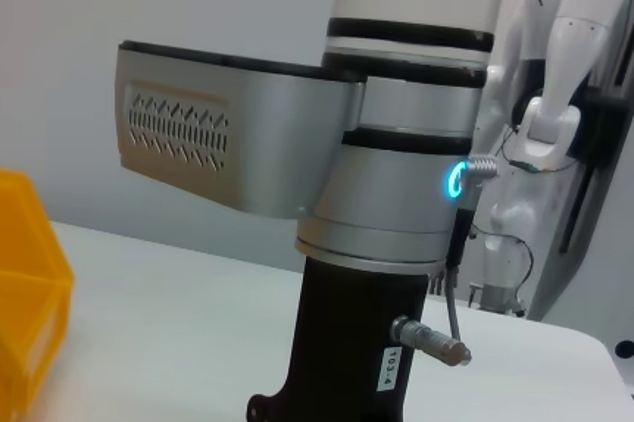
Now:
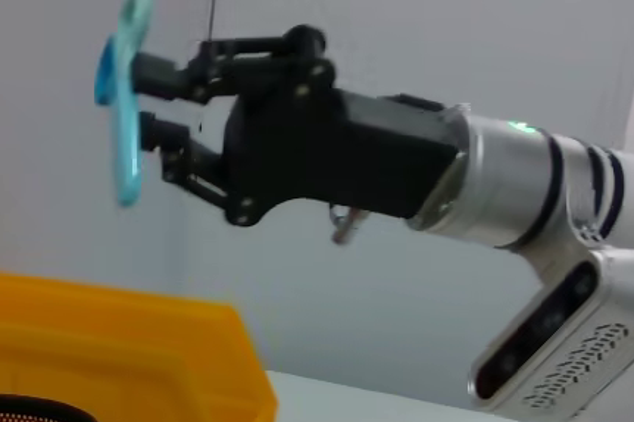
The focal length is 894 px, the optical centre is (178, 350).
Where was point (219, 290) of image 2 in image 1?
[23, 141]
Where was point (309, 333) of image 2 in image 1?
[118, 188]
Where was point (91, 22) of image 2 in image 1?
out of view
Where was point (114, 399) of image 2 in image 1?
out of view
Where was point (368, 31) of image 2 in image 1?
out of view
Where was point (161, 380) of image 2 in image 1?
out of view
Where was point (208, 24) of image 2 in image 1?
out of view
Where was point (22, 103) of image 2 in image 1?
out of view
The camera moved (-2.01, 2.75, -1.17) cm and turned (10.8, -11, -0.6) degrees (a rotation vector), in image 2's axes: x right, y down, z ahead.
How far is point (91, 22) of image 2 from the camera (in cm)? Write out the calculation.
In image 1: out of view, so can't triangulate
Depth by eye ≈ 67.1 cm
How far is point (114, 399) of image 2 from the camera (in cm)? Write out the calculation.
In image 1: out of view, so can't triangulate
Depth by eye ≈ 44.5 cm
